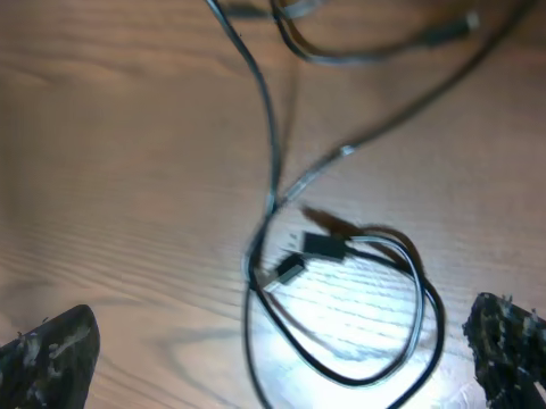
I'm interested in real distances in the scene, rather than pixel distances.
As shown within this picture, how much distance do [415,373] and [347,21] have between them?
22.2cm

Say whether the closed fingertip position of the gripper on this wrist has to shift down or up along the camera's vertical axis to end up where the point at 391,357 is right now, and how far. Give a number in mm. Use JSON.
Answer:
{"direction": "down", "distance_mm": 64}

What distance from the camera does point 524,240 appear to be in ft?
0.659

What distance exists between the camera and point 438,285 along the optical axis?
0.221 meters

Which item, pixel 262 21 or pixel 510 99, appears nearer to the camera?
pixel 510 99

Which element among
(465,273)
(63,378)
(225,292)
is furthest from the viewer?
(225,292)

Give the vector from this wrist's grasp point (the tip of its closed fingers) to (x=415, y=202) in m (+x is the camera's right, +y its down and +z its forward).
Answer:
(0.085, -0.035, 0.124)

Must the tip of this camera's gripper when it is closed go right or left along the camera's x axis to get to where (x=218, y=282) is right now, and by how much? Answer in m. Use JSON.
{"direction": "left", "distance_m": 0.040}

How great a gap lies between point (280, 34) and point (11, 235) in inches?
12.49

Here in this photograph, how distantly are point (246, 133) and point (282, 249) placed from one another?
3.27 inches

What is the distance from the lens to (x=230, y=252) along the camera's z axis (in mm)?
270

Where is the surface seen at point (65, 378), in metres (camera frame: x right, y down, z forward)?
(-0.047, 0.040, 0.084)

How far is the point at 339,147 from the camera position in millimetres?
230

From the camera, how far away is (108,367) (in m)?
0.333

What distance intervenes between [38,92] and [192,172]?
0.169 metres

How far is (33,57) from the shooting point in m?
0.313

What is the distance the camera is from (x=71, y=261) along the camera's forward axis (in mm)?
331

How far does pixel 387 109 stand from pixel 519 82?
0.068m

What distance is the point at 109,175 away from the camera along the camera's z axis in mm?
301

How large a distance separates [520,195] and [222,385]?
0.245 meters

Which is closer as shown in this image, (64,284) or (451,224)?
(451,224)

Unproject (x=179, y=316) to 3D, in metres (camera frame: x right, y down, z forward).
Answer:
(-0.075, 0.090, 0.295)

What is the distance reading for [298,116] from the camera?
23.7cm

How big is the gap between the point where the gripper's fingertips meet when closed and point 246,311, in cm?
18.3

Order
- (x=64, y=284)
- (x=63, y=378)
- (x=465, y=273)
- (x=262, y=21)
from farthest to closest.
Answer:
(x=64, y=284)
(x=262, y=21)
(x=465, y=273)
(x=63, y=378)

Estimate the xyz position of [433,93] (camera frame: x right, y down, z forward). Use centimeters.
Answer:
(9.1, -6.3, 20.7)

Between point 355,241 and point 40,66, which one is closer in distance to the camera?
point 355,241
